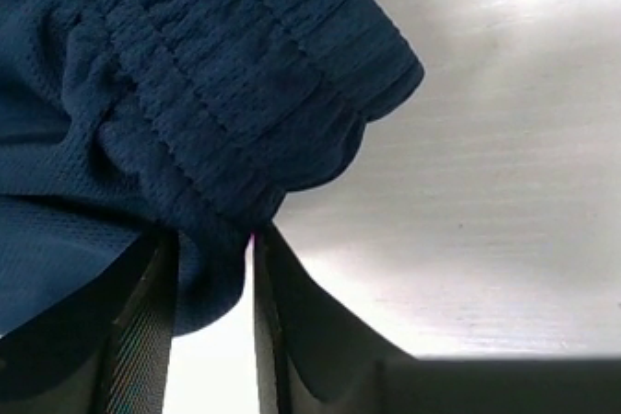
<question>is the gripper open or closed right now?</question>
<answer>it's mostly closed, with its finger tips nearly together and some fabric caught at them.</answer>
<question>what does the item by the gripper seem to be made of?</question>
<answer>it looks like a soft fabric with a fine mesh-like texture.</answer>
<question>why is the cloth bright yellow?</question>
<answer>it isn't yellow, the cloth is dark blue.</answer>
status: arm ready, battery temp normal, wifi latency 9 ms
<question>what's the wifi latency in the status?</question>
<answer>9 ms</answer>
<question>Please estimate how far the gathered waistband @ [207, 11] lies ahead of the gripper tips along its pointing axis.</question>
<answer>2.8 cm</answer>
